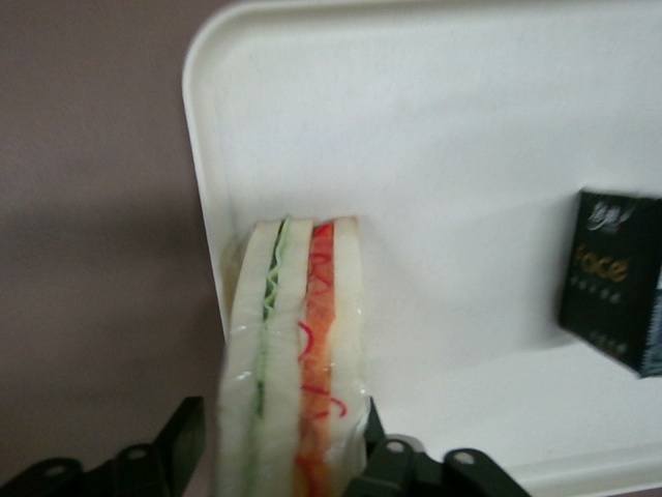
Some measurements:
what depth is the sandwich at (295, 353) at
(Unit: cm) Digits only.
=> 13.2
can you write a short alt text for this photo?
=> a robot gripper reaches around a wrapped sandwich at the edge of a white tray, with a small black box off to the right.
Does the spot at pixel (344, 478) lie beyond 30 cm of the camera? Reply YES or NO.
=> NO
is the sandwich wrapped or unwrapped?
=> wrapped in clear plastic
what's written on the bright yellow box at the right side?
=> the box on the right is actually black, with gold lettering that looks like it says "face".
